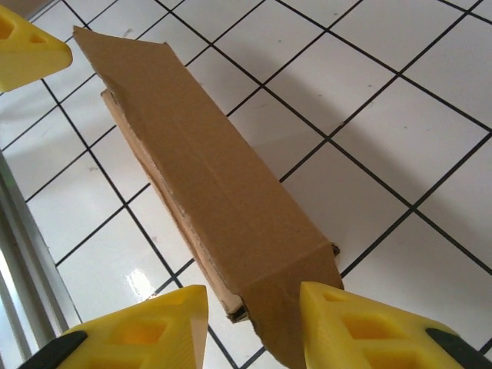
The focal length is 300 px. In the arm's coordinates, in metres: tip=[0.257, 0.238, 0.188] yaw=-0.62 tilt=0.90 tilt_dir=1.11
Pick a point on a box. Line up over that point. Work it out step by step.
Box: at (255, 245)
Spot straight below the gripper: (255, 300)
Offset right in the picture ≈ 0.001 m
Offset up in the picture ≈ 0.018 m
Picture right, in the arm's axes = (cos(yaw), sin(yaw)) = (cos(-0.62), sin(-0.62)) = (0.814, -0.581)
Picture up, in the arm's axes = (-sin(yaw), cos(yaw)) = (0.581, 0.814)
Move = offset right × picture right + offset up × picture up = 0.001 × (0.814, -0.581) + 0.018 × (0.581, 0.814) = (0.011, 0.014) m
Target = tip + move = (0.257, 0.238) + (0.011, 0.014) = (0.268, 0.252) m
Length of the move = √(0.011² + 0.014²) = 0.018 m
Lined up already (within 0.02 m)? 0.018 < 0.02, so yes
